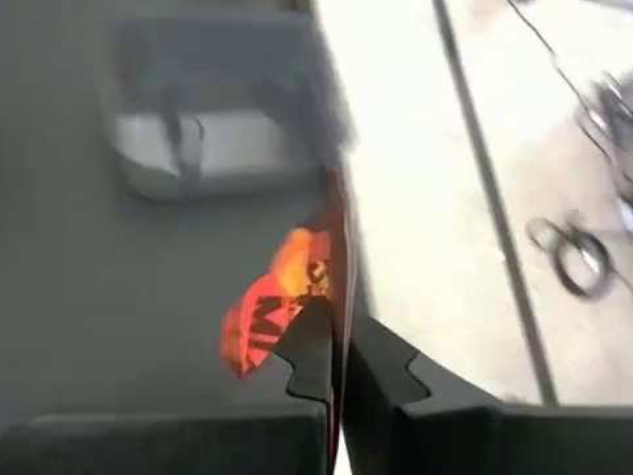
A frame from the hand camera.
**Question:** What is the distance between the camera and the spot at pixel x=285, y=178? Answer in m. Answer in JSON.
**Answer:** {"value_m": 0.419}

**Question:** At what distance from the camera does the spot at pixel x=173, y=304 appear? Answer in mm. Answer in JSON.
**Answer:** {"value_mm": 354}

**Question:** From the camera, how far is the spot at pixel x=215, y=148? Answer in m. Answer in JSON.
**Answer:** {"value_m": 0.410}

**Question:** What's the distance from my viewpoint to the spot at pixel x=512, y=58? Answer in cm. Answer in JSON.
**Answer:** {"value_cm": 209.0}

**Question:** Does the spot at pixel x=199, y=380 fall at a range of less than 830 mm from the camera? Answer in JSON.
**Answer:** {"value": true}

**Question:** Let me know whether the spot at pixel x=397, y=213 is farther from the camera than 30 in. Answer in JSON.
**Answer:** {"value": true}

